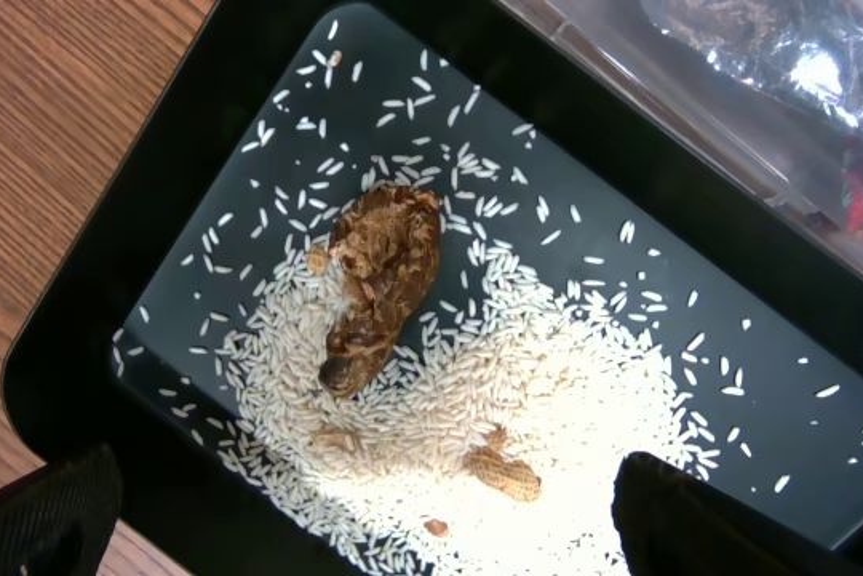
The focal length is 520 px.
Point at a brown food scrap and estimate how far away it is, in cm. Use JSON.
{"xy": [384, 247], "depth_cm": 15.6}
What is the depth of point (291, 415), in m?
0.191
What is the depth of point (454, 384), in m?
0.180
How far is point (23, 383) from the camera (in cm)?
16.2
